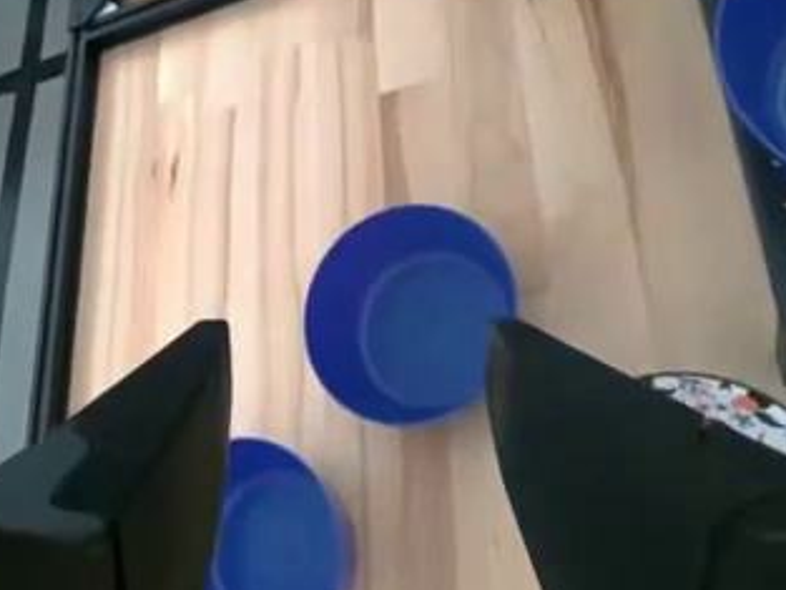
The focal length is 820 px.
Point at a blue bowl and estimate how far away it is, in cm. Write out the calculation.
Location: (410, 297)
Edge pixels: (366, 418), (446, 209)
Size in pixels = sqrt((446 - 366)^2 + (418 - 209)^2) = 224 px
Actual size: about 12.0 cm
Depth = focal length * actual size / size in pixels = 820 * 12.0 / 224 = 43.9 cm
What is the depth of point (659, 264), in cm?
41.8
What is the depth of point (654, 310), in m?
0.412
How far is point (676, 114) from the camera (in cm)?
44.0
